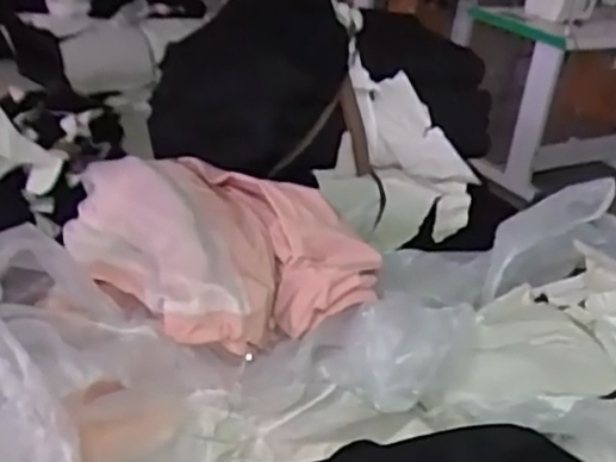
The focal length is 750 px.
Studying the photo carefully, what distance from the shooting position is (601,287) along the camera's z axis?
34.85 inches

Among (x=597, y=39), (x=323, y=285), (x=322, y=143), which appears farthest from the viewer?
(x=597, y=39)

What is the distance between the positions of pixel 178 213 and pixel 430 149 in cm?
39.9

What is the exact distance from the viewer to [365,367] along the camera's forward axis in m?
0.708

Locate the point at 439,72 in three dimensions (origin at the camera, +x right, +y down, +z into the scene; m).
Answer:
(0.192, -0.233, 1.099)

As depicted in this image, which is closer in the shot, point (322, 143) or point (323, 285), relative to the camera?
point (323, 285)

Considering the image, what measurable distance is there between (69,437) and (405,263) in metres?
0.420

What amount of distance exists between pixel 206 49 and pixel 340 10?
19.2 cm

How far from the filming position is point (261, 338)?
0.735 meters

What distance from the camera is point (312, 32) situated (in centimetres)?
100.2

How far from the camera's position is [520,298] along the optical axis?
858mm

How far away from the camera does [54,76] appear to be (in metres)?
1.474

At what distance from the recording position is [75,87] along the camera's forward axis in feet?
4.877

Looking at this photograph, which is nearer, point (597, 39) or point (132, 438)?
point (132, 438)

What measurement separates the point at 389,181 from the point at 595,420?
1.703 feet

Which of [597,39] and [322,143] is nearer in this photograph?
[322,143]

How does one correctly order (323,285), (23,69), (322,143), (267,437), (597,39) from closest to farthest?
(267,437) < (323,285) < (322,143) < (23,69) < (597,39)

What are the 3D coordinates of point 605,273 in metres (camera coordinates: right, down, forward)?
(0.359, 0.051, 0.899)

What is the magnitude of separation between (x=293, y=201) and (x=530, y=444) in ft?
1.258

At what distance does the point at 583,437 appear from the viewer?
645 millimetres

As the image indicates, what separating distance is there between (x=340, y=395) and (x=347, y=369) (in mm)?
78

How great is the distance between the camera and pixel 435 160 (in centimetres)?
103.3

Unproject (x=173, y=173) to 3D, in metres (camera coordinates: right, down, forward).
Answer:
(-0.154, -0.066, 0.864)
